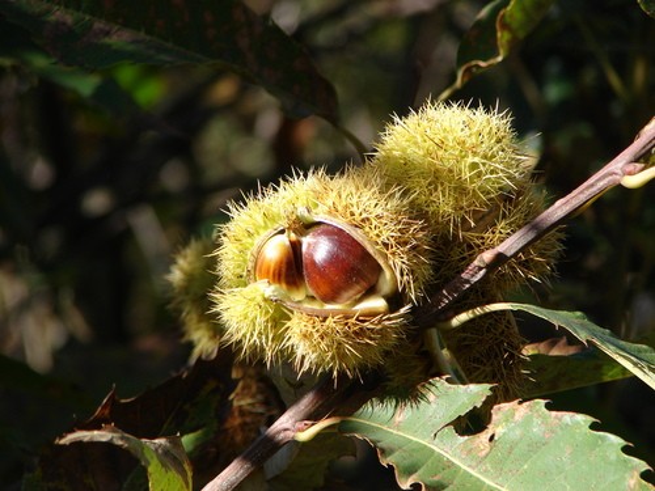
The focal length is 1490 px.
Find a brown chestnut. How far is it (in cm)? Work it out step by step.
Pixel: (337, 265)
Opposite edges: (308, 231), (362, 293)
Apparent span = √((362 - 308)² + (293 - 231)²) = 82 px
Physical span ≈ 2.7 cm
Depth = focal length × physical span / apparent span = 1490 × 2.7 / 82 = 49.1 cm
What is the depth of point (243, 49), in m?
0.624
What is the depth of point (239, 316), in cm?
48.6
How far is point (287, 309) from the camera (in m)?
0.483
